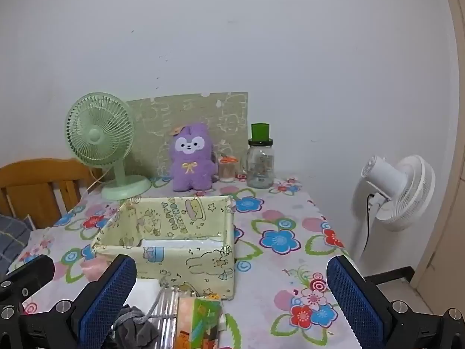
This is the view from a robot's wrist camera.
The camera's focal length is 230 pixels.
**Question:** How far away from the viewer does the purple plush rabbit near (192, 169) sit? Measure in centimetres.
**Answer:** 65.9 cm

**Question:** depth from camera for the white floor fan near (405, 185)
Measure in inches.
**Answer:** 23.9 in

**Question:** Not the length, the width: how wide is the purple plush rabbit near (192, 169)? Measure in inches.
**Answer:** 4.8 in

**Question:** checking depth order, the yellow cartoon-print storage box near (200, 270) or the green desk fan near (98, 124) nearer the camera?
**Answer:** the yellow cartoon-print storage box

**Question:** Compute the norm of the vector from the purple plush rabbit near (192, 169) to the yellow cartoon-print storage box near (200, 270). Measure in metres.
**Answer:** 0.423 m

